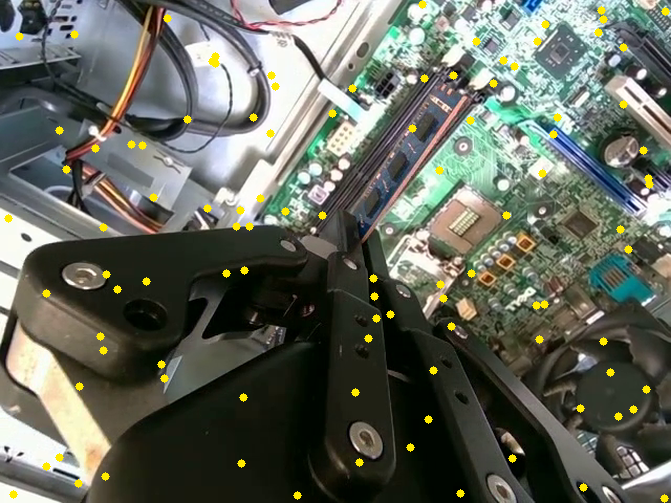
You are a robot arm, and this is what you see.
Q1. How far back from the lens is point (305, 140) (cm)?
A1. about 27.6 centimeters

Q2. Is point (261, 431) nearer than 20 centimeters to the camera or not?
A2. yes

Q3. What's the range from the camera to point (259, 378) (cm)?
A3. about 7.3 centimeters

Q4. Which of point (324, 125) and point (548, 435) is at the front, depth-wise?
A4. point (548, 435)

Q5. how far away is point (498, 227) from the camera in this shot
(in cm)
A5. about 29.4 centimeters

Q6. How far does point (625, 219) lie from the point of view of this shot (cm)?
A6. about 28.9 centimeters

